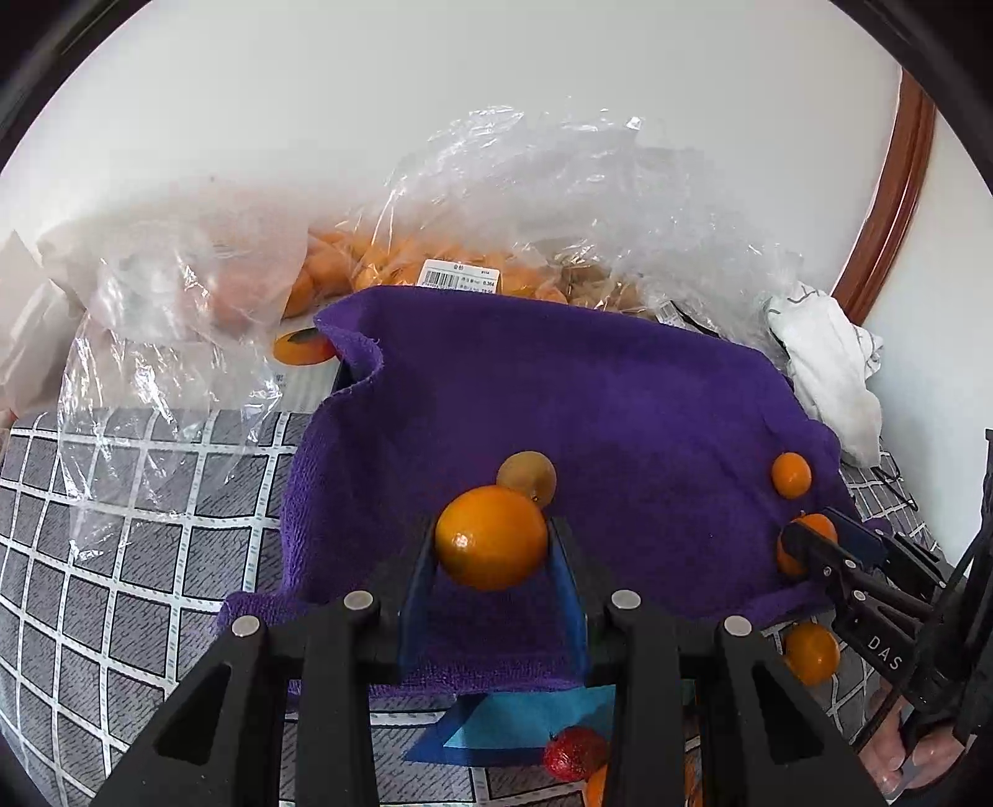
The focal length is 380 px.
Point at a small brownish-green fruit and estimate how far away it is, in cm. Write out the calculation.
Pixel: (528, 477)
Endpoints: (504, 462), (555, 488)
Span in the image = √((555 − 504)² + (488 − 462)²) = 57 px
Real span ≈ 2.4 cm
Distance from the camera = focal length × real span / span in the image = 380 × 2.4 / 57 = 16.0 cm
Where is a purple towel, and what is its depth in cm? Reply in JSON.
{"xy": [590, 398], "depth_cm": 23.0}
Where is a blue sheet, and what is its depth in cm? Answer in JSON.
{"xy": [516, 724], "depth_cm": 11.2}
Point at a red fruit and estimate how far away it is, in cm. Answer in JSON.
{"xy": [575, 752], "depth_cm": 9.4}
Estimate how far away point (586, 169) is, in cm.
26.1
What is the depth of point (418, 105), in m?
0.229
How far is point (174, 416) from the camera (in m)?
0.154
